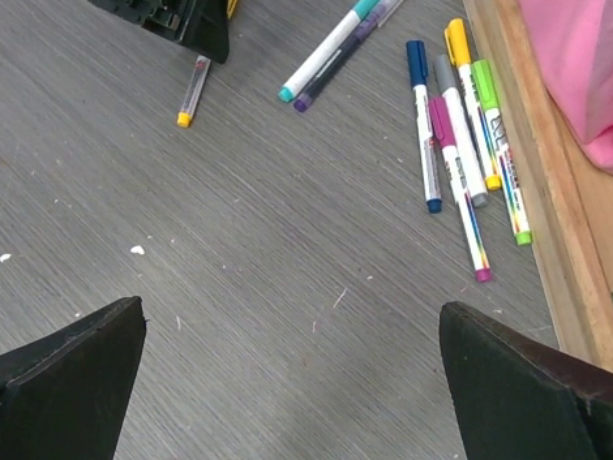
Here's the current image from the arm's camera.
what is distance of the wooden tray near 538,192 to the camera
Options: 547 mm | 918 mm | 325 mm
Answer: 325 mm
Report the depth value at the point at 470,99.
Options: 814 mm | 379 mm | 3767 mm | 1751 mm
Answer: 379 mm
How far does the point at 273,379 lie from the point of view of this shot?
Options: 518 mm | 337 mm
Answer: 337 mm
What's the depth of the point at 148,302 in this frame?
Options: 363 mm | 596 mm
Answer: 363 mm
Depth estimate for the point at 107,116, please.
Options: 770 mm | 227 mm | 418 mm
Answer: 418 mm
